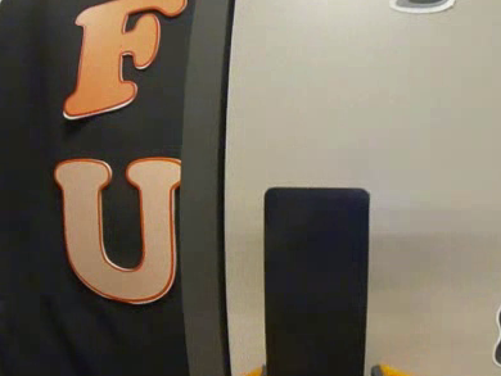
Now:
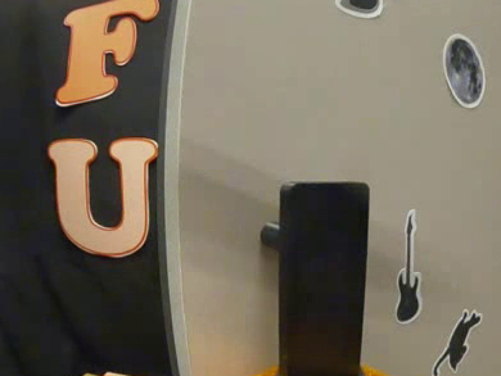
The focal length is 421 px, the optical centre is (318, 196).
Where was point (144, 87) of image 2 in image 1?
[168, 94]
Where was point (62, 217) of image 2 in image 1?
[71, 252]
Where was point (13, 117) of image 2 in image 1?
[16, 132]
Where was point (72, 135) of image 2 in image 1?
[83, 154]
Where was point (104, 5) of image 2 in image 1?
[123, 1]
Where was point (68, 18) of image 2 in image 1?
[81, 17]
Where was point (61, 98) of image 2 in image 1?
[70, 109]
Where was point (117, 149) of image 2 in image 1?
[136, 172]
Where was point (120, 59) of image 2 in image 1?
[140, 62]
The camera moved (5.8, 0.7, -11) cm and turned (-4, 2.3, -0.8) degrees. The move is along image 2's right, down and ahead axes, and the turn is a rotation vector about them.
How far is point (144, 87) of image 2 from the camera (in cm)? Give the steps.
Same point in image 1: (168, 94)
Lens distortion: too large to triangulate
Depth ~ 78.8 cm
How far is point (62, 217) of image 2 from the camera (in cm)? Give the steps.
Same point in image 1: (71, 252)
Lens distortion: too large to triangulate
Depth ~ 82.8 cm
